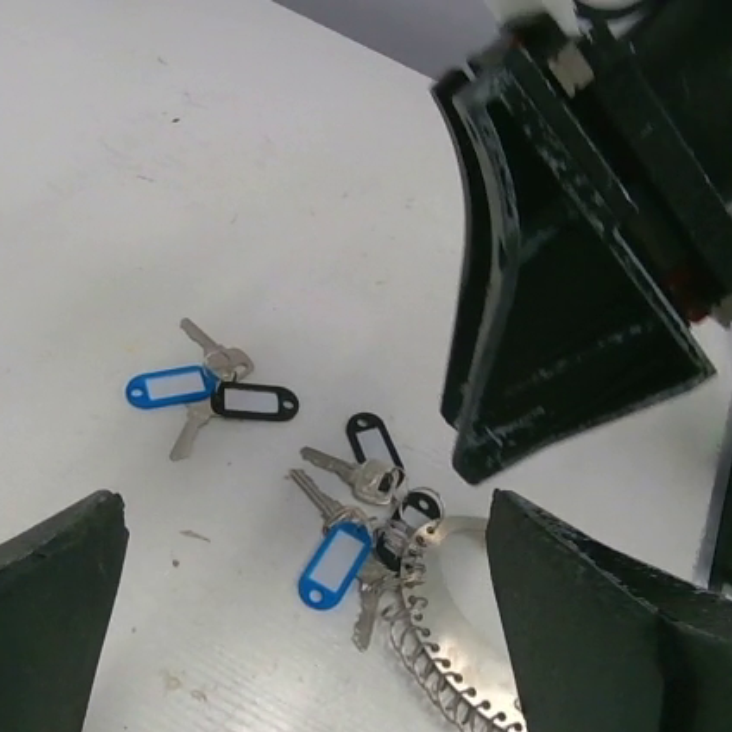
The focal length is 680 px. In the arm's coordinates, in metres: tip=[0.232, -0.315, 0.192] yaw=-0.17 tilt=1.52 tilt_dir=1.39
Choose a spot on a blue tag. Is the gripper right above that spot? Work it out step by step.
Blue tag: pixel (344, 551)
Where the gripper would land: (233, 701)
Offset right in the image ≈ 0.048 m
Offset up in the image ≈ 0.072 m
Image right, in the arm's axes = (cos(yaw), sin(yaw)) = (cos(-0.17), sin(-0.17)) = (0.986, -0.169)
Image up, in the arm's axes = (-sin(yaw), cos(yaw)) = (0.169, 0.986)
Move = offset right × image right + offset up × image up = 0.048 × (0.986, -0.169) + 0.072 × (0.169, 0.986) = (0.059, 0.063) m
New position = tip + move = (0.232, -0.315) + (0.059, 0.063) = (0.291, -0.252) m
Distance to move = √(0.059² + 0.063²) = 0.086 m
Lined up (within 0.02 m)? 0.086 ≥ 0.02, so no
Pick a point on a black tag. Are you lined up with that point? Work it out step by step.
Black tag: pixel (235, 401)
Where the gripper would land: (233, 701)
Offset right in the image ≈ -0.012 m
Offset up in the image ≈ 0.152 m
Image right, in the arm's axes = (cos(yaw), sin(yaw)) = (cos(-0.17), sin(-0.17)) = (0.986, -0.169)
Image up, in the arm's axes = (-sin(yaw), cos(yaw)) = (0.169, 0.986)
Move = offset right × image right + offset up × image up = -0.012 × (0.986, -0.169) + 0.152 × (0.169, 0.986) = (0.014, 0.152) m
New position = tip + move = (0.232, -0.315) + (0.014, 0.152) = (0.246, -0.163) m
Distance to move = √(0.014² + 0.152²) = 0.153 m
Lined up (within 0.02 m)? 0.153 ≥ 0.02, so no
